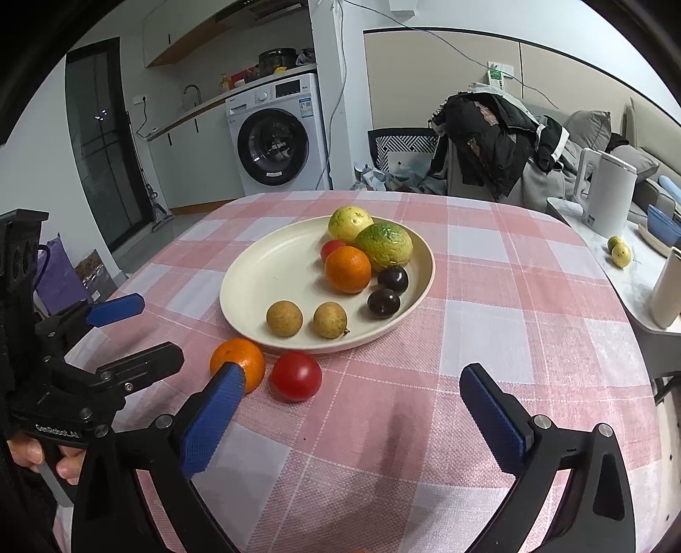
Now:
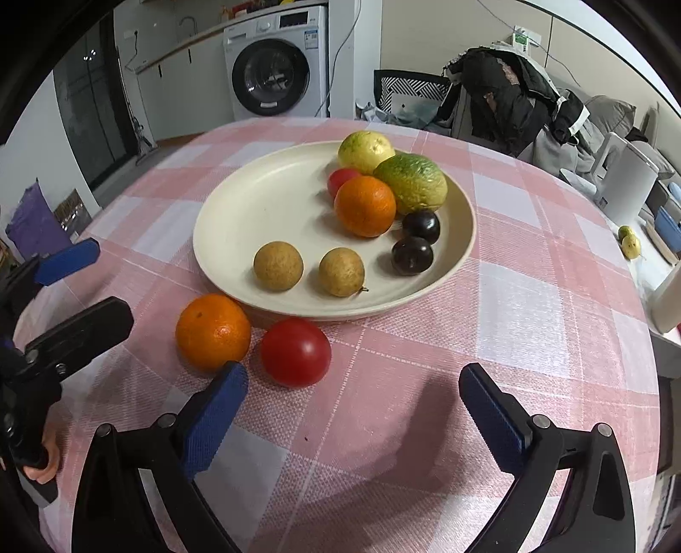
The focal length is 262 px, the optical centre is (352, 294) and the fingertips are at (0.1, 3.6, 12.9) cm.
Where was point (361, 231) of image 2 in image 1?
[345, 289]
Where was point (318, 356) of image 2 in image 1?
[312, 377]
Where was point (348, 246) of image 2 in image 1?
[335, 301]
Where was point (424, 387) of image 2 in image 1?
[396, 399]
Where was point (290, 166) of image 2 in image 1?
[293, 240]
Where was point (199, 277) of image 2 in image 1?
[225, 329]
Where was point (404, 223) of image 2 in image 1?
[379, 278]
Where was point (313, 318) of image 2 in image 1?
[309, 351]
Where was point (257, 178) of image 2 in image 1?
[267, 251]
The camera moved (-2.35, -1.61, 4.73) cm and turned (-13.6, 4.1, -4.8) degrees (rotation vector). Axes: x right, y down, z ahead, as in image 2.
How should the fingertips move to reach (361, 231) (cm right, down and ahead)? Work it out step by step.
Same point in image 1: (345, 289)
Lens distortion: small
With the camera's turn undone = (345, 289) rotated by (13.6, -4.1, 4.8) degrees = (329, 224)
Shift in x = 329 - 361 = -32 px
Pixels from centre = 329 - 352 = -23 px
Depth = (focal length · move right - pixels from centre · move ahead) / shift = (262 · (-2.35) - (-23) · 4.73) / (-32) = (-615.7 - (-108.79)) / (-32) = -506.91 / (-32) = 15.8 cm
Right of the camera = (x - centre x) · depth / focal length = (361 - 352) · 15.8 / 262 = 0.5 cm
Down from the camera = (y - centre y) · depth / focal length = (231 - 294) · 15.8 / 262 = -3.8 cm
From the fingertips = (right, down, depth) - fingertips = (0.5, -3.8, 15.8) - (0.1, 3.6, 12.9) = (0.4, -7.4, 2.9) cm
Between the fingers? no
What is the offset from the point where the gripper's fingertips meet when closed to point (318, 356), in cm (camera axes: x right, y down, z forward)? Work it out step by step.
Same point in image 1: (312, 377)
Lens distortion: small
With the camera's turn undone = (312, 377) rotated by (13.6, -4.1, 4.8) degrees = (291, 309)
Shift in y = 309 - 356 = -47 px
Pixels from centre = 309 - 294 = 15 px
Depth = (focal length · move down - pixels from centre · move ahead) / shift = (262 · (-1.61) - 15 · 4.73) / (-47) = (-421.82 - 70.95) / (-47) = -492.77 / (-47) = 10.5 cm
Right of the camera = (x - centre x) · depth / focal length = (318 - 352) · 10.5 / 262 = -1.4 cm
Down from the camera = (y - centre y) · depth / focal length = (356 - 294) · 10.5 / 262 = 2.5 cm
From the fingertips = (right, down, depth) - fingertips = (-1.4, 2.5, 10.5) - (0.1, 3.6, 12.9) = (-1.5, -1.1, -2.4) cm
Between the fingers? maybe
